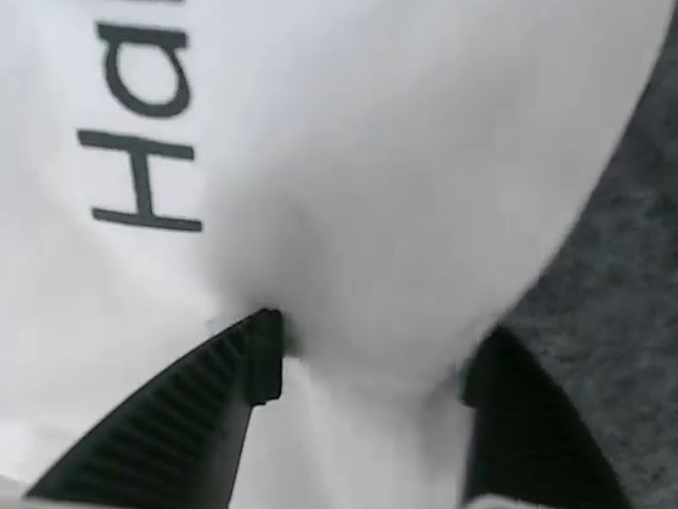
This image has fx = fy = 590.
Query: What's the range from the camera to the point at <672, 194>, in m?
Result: Around 0.113 meters.
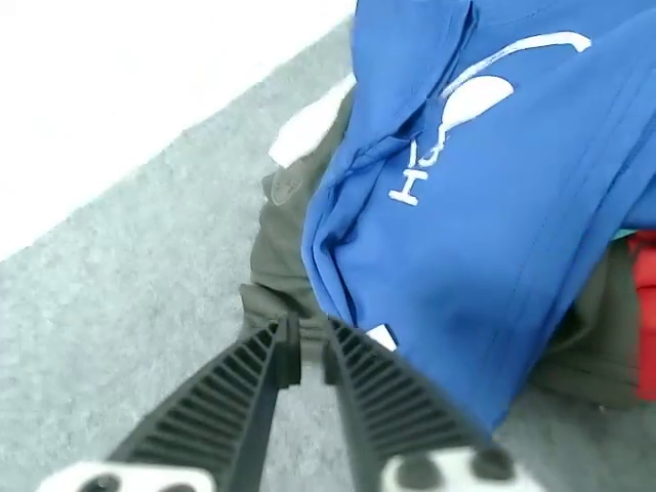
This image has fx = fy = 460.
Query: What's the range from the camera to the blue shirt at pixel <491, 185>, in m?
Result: Around 0.233 meters.
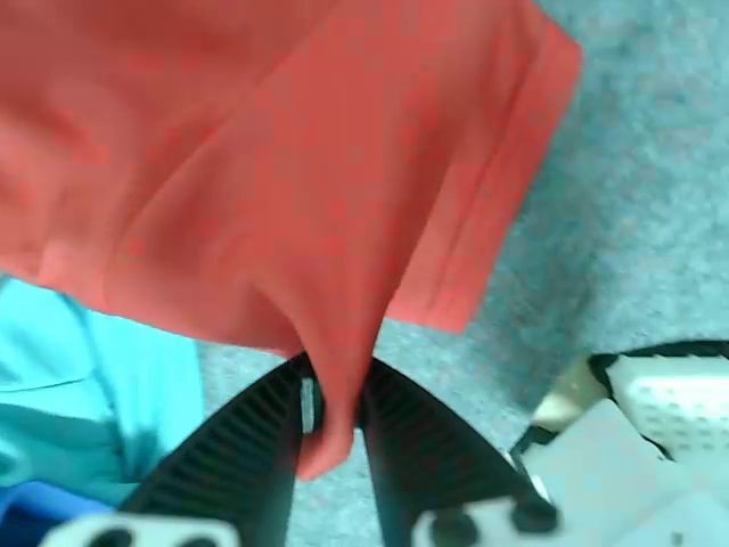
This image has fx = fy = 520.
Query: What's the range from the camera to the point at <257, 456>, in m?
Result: Around 0.095 meters.
